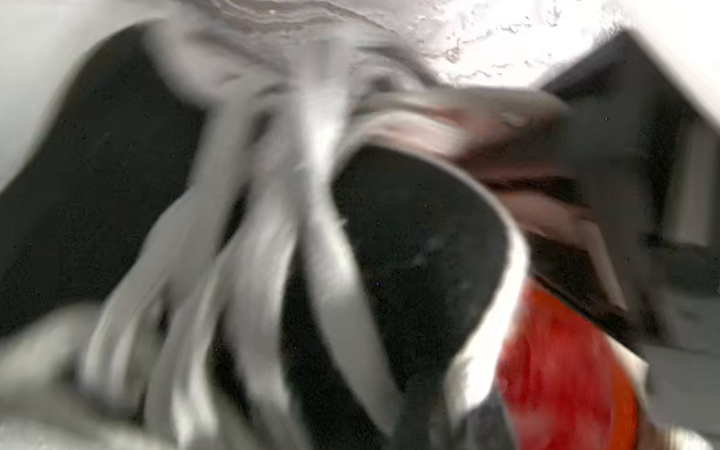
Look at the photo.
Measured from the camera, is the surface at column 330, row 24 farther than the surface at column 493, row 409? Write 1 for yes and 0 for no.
1
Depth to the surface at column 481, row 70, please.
26.7 centimeters
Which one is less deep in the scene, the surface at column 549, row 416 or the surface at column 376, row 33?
the surface at column 549, row 416
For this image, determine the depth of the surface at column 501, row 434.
8.1 centimeters
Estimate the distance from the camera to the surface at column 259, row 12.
21.3 centimeters
